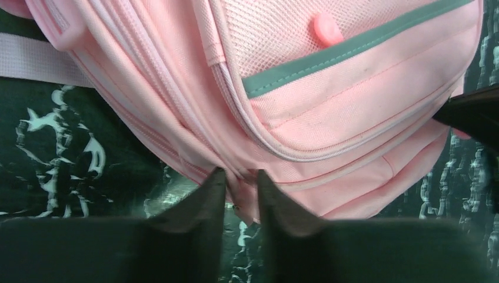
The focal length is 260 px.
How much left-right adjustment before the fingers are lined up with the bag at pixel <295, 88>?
right 28 millimeters

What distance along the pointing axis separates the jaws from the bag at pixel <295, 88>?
roughly 23 millimeters

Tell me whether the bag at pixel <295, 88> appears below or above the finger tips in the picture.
above

